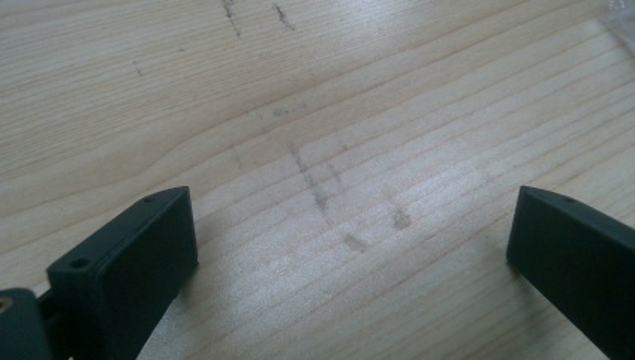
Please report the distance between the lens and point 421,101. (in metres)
Roughly 0.130 metres from the viewpoint.

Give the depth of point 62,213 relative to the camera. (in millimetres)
It's roughly 109 millimetres from the lens.

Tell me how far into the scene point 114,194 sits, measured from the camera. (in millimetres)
I'd estimate 112 millimetres.

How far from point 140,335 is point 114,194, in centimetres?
About 6.4 centimetres apart.

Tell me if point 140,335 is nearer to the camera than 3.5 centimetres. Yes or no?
no

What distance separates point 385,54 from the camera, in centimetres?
About 13.8 centimetres.

